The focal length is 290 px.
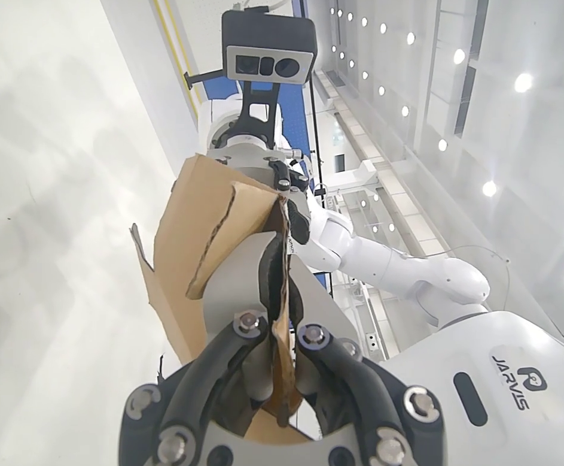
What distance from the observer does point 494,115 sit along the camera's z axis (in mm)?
3958

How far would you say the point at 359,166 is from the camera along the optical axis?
6639mm

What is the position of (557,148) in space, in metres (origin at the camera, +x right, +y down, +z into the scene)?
(3.203, -0.991, 3.204)

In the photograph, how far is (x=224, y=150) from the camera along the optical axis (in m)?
0.261

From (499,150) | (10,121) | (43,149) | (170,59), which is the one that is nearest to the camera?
(10,121)

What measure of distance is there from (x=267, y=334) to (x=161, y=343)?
0.445 meters

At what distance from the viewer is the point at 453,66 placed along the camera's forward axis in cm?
452.4

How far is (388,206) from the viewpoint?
21.014 ft

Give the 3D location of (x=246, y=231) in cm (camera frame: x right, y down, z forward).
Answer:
(-1.6, -0.1, 12.8)

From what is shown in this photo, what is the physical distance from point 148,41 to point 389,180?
17.914 feet

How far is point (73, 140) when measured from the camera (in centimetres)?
34.3

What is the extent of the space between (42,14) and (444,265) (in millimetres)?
715

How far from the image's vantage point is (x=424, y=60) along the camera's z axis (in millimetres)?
5040

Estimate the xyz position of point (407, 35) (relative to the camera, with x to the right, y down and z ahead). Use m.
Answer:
(2.291, -3.597, 5.339)

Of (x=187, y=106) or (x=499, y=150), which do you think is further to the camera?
(x=499, y=150)

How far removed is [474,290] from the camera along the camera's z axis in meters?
0.523

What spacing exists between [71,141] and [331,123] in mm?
7148

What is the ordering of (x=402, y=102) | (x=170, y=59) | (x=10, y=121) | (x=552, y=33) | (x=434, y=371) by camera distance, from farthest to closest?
(x=402, y=102)
(x=552, y=33)
(x=170, y=59)
(x=434, y=371)
(x=10, y=121)

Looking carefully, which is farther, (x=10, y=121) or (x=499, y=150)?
(x=499, y=150)

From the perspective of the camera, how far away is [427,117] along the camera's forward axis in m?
5.352

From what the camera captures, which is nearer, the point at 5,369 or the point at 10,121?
the point at 5,369

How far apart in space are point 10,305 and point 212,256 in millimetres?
234

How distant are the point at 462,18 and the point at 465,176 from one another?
2267mm
